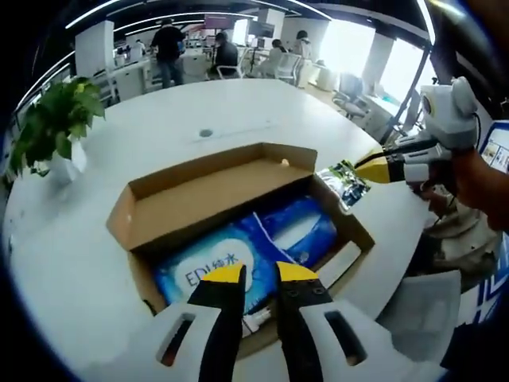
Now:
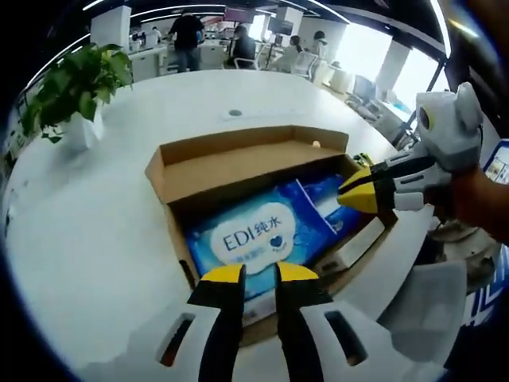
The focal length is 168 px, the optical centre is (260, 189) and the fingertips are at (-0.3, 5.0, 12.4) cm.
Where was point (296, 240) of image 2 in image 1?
[255, 275]
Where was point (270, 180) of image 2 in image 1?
[228, 215]
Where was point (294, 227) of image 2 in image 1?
[253, 262]
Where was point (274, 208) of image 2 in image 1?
[231, 244]
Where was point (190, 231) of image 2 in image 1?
[157, 267]
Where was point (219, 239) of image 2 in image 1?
[182, 276]
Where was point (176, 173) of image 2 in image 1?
[144, 210]
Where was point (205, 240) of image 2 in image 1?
[171, 276]
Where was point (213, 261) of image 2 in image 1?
[179, 294]
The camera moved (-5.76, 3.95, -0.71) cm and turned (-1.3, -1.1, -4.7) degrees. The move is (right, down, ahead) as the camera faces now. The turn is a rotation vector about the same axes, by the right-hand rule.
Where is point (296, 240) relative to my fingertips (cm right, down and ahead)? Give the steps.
In image 1: (255, 275)
Lens distortion: small
Corrected for the turn = (255, 275) rotated by (1.3, 1.1, 4.7) degrees = (251, 270)
Parallax in x = 251 - 296 = -45 px
Pixels from centre = 251 - 260 = -9 px
Depth = (focal length × move right - pixels from centre × move ahead) / parallax = (168 × (-5.76) - (-9) × (-0.71)) / (-45) = (-967.68 - 6.39) / (-45) = -974.07 / (-45) = 21.6 cm
Right of the camera ≈ 4.8 cm
Down from the camera ≈ 6.9 cm
From the fingertips = (right, down, depth) - fingertips = (4.8, 6.9, 21.6) - (-0.3, 5.0, 12.4) = (5.1, 1.9, 9.2) cm
If I closed now, would that point be between the fingertips? no
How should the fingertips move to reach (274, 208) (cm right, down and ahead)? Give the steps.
In image 1: (231, 244)
Lens distortion: small
Corrected for the turn = (231, 244) rotated by (1.3, 1.1, 4.7) degrees = (230, 237)
Parallax in x = 230 - 274 = -44 px
Pixels from centre = 230 - 260 = -30 px
Depth = (focal length × move right - pixels from centre × move ahead) / parallax = (168 × (-5.76) - (-30) × (-0.71)) / (-44) = (-967.68 - 21.3) / (-44) = -988.98 / (-44) = 22.5 cm
Right of the camera = (x - centre x) × depth / focal length = (274 - 260) × 22.5 / 168 = 1.9 cm
Down from the camera = (y - centre y) × depth / focal length = (208 - 189) × 22.5 / 168 = 2.5 cm
From the fingertips = (right, down, depth) - fingertips = (1.9, 2.5, 22.5) - (-0.3, 5.0, 12.4) = (2.2, -2.5, 10.1) cm
If I closed now, would that point be between the fingertips? no
